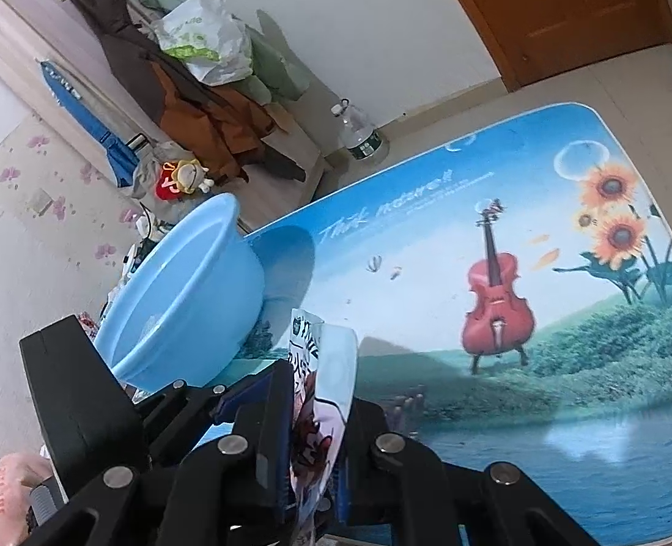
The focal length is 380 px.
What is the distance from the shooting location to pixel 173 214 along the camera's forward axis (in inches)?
47.44

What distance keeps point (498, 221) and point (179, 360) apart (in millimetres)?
280

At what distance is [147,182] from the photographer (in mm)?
1123

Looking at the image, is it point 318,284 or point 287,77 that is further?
point 287,77

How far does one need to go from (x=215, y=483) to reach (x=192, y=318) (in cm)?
24.4

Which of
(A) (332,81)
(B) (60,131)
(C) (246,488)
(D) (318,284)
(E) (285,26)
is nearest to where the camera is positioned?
(C) (246,488)

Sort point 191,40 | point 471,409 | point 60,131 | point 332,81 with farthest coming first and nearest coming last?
point 332,81, point 60,131, point 191,40, point 471,409

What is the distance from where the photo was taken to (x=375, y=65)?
1.453 meters

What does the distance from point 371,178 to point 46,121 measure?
1544 millimetres

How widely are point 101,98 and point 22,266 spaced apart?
691mm

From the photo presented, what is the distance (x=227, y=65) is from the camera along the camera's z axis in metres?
1.088

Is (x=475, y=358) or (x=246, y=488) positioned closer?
(x=246, y=488)

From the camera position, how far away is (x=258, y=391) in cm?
19.5

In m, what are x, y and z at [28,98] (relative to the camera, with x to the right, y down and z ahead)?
(-1.269, -0.742, 1.038)

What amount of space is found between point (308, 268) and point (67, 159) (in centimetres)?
146.1

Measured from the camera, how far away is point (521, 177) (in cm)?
27.0

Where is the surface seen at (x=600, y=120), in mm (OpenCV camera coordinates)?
(231, -129, 243)

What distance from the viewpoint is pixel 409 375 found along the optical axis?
0.724ft

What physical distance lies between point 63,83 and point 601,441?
1504 mm

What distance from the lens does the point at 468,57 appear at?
4.288 ft

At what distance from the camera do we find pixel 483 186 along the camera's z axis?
0.292 m

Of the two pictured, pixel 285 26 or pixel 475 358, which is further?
pixel 285 26

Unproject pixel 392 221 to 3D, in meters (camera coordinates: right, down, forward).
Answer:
(0.053, -0.048, 0.343)
